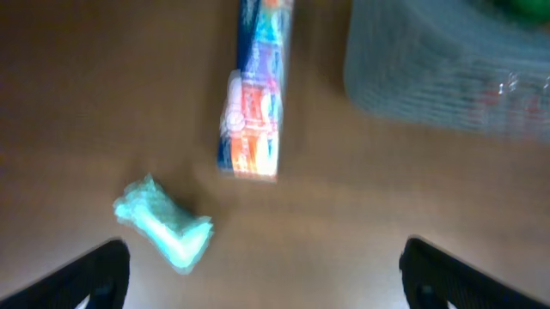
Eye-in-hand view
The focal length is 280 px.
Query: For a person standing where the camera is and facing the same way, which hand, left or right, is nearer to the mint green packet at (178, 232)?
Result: Left.
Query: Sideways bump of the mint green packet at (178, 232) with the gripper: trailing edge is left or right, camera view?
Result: Right.
